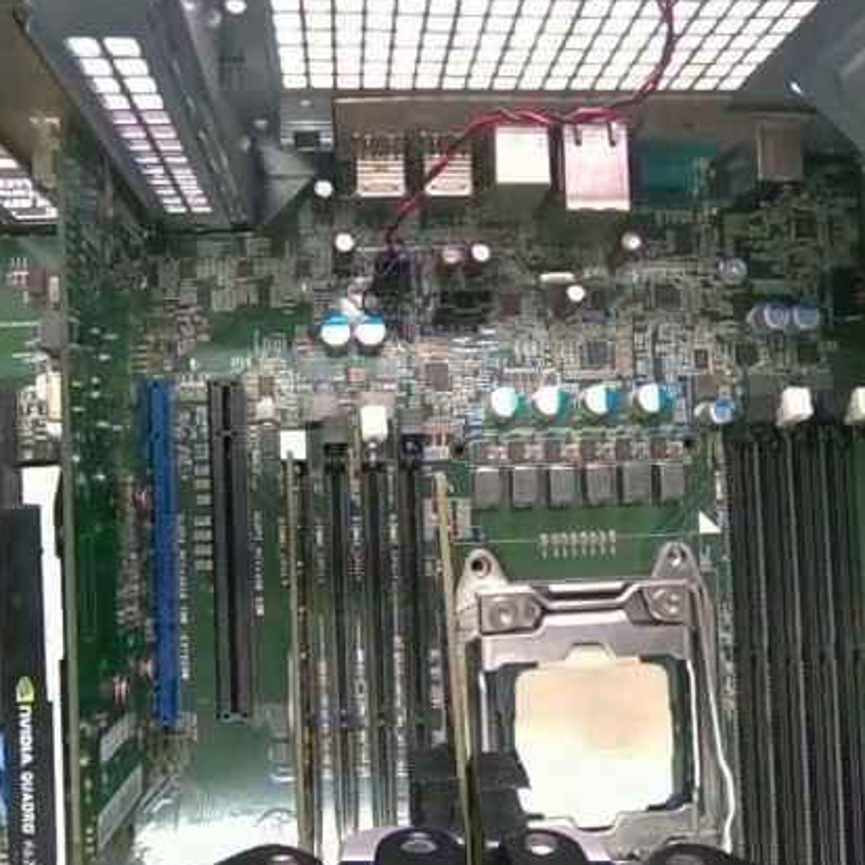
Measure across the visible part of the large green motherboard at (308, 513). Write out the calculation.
Actual size ≈ 17.8 cm
Edges: (291, 210), (329, 858)
Apparent size = √((329 − 291)² + (858 − 210)²) = 649 px
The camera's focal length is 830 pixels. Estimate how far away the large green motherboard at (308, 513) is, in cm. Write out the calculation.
Depth = focal length × actual size ÷ apparent size = 830 × 17.8 ÷ 649 = 22.8 cm
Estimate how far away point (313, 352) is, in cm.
22.9
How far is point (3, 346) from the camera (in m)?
0.223
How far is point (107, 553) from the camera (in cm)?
17.4
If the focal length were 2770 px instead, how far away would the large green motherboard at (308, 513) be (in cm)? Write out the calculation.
Depth = focal length × actual size ÷ apparent size = 2770 × 17.8 ÷ 649 = 76.0 cm
